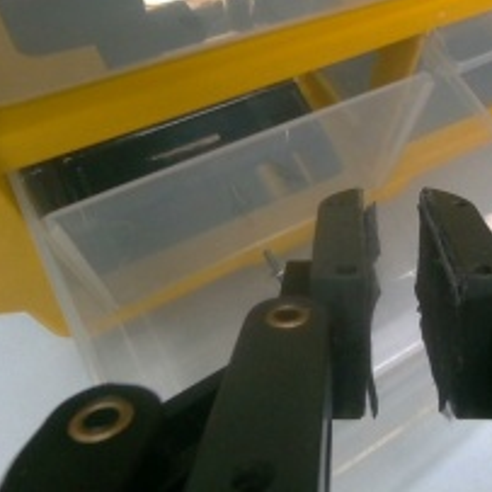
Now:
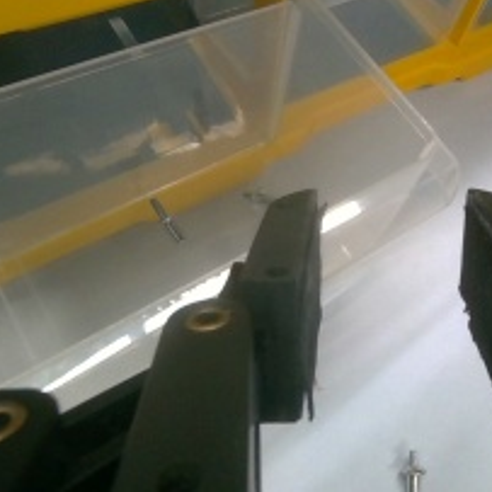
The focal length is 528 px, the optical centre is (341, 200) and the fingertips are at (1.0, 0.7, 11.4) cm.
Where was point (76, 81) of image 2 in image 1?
[216, 160]
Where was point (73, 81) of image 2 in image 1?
[217, 159]
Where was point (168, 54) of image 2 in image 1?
[299, 128]
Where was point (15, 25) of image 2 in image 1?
[177, 112]
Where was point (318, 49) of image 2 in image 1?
[438, 104]
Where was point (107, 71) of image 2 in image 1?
[244, 149]
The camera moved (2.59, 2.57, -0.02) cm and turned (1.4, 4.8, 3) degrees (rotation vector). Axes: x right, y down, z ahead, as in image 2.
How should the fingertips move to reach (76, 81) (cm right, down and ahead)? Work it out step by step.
Same point in image 1: (216, 160)
Lens distortion: small
Without the rotation = (216, 160) rotated by (-1.4, -4.8, -3) degrees = (167, 180)
Parallax in y = 180 - 81 = 99 px
Pixels from centre = 180 - 200 = -20 px
Depth = (focal length * move down - pixels from centre * move ahead) / parallax = (528 * 2.57 - (-20) * (-0.02)) / 99 = (1356.96 - 0.4) / 99 = 1356.56 / 99 = 13.7 cm
Right of the camera = (x - centre x) * depth / focal length = (76 - 341) * 13.7 / 528 = -6.9 cm
Down from the camera = (y - centre y) * depth / focal length = (81 - 200) * 13.7 / 528 = -3.1 cm
From the fingertips = (right, down, depth) - fingertips = (-6.9, -3.1, 13.7) - (1.0, 0.7, 11.4) = (-7.9, -3.8, 2.3) cm
Would the fingertips close on that exact spot? no
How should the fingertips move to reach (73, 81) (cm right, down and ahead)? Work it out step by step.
Same point in image 1: (217, 159)
Lens distortion: small
Without the rotation = (217, 159) rotated by (-1.4, -4.8, -3) degrees = (168, 179)
Parallax in y = 179 - 81 = 98 px
Pixels from centre = 179 - 200 = -21 px
Depth = (focal length * move down - pixels from centre * move ahead) / parallax = (528 * 2.57 - (-21) * (-0.02)) / 98 = (1356.96 - 0.42) / 98 = 1356.54 / 98 = 13.8 cm
Right of the camera = (x - centre x) * depth / focal length = (73 - 341) * 13.8 / 528 = -7.0 cm
Down from the camera = (y - centre y) * depth / focal length = (81 - 200) * 13.8 / 528 = -3.1 cm
From the fingertips = (right, down, depth) - fingertips = (-7.0, -3.1, 13.8) - (1.0, 0.7, 11.4) = (-8.0, -3.8, 2.4) cm
Would the fingertips close on that exact spot? no
